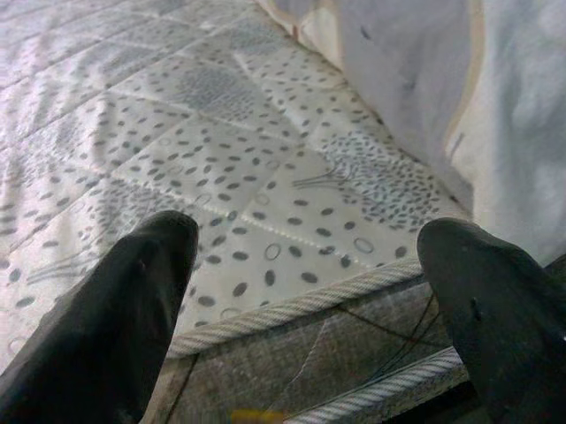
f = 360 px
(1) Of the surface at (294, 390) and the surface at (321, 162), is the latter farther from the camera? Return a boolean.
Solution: True
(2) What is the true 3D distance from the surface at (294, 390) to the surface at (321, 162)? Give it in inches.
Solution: ~5.8 in.
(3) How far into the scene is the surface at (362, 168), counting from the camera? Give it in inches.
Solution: ~9.9 in.
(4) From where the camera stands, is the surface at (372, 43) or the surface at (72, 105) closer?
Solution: The surface at (372, 43).
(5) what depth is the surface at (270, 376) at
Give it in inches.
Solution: ~6.7 in.
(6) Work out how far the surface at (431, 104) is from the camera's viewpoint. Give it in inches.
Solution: ~8.3 in.
